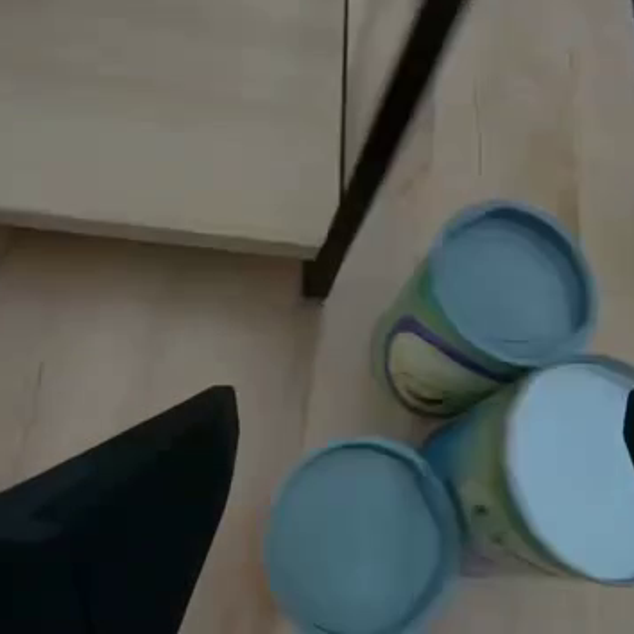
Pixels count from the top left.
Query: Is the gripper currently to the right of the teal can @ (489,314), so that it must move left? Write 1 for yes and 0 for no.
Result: 0
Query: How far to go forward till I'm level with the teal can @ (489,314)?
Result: 8.8 cm
